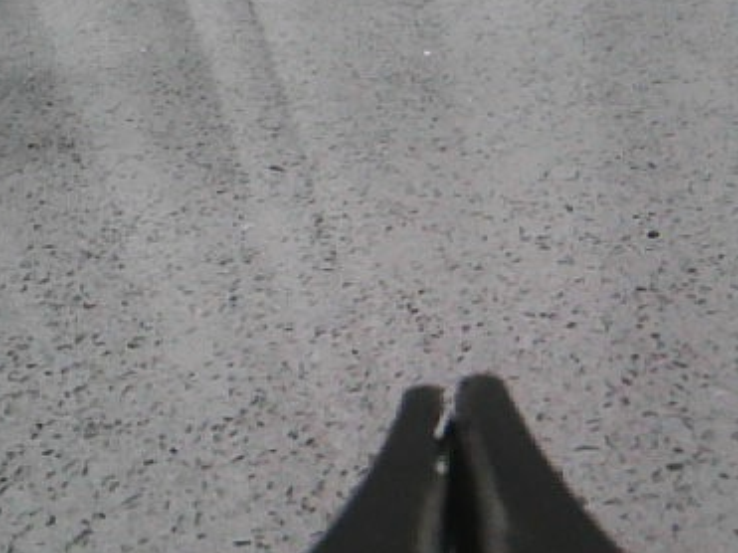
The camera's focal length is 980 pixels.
What's the range from the camera to the surface at (124, 424), in centimeters? Close to 23 cm.
What's the range from the camera to the surface at (625, 80), in centimeters? Close to 34 cm.
What's the range from the camera to the surface at (498, 426), in centimeters? Close to 10 cm.
What's the range from the camera to the surface at (24, 166), in centimeters? Close to 35 cm.
What's the range from the camera to the surface at (335, 303), in centimeters? Close to 26 cm.
What's the range from the camera to the surface at (128, 96), in centimeters? Close to 39 cm.
Checking: how far is the surface at (498, 426) from the surface at (335, 303), in centimeters? It comes to 16 cm.
